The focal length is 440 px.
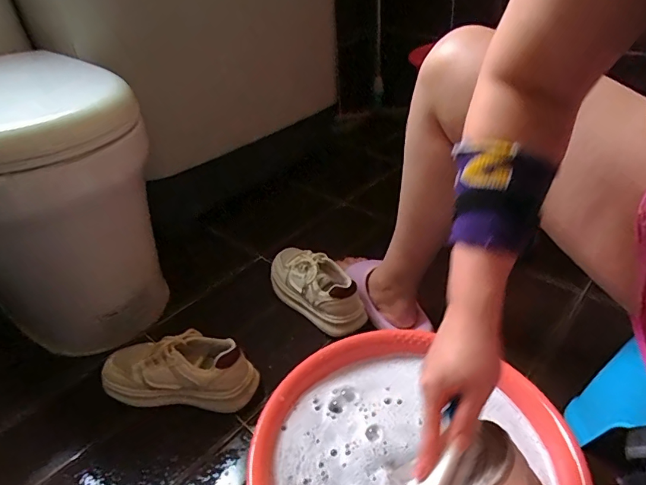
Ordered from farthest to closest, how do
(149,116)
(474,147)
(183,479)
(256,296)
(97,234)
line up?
1. (256,296)
2. (149,116)
3. (97,234)
4. (183,479)
5. (474,147)

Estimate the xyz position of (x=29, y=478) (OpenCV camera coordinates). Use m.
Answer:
(-0.421, 0.338, 0.625)

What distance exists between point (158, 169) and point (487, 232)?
2.578 ft

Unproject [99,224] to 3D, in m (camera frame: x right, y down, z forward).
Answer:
(-0.343, -0.027, 0.668)

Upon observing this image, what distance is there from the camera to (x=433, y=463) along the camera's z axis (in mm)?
396

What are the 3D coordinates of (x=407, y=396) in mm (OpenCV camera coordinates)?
(113, 206, 584)

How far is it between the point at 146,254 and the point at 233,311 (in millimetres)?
219

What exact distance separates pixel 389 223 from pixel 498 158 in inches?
30.55

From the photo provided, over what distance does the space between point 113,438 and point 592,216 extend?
28.17 inches

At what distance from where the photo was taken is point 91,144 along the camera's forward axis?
564 millimetres

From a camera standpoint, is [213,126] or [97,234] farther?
[213,126]

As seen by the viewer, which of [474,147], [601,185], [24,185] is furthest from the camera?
[24,185]

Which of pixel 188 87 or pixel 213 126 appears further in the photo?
pixel 213 126

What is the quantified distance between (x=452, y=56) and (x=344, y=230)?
0.62 m

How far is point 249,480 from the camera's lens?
481mm

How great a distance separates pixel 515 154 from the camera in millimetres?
375

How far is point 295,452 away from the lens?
531 mm

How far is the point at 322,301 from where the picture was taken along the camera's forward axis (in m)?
0.78

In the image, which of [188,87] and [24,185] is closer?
[24,185]

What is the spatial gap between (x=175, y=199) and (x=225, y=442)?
62.1 centimetres

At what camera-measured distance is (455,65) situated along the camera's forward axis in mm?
547

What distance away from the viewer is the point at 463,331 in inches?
15.16

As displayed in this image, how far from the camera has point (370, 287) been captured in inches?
31.76
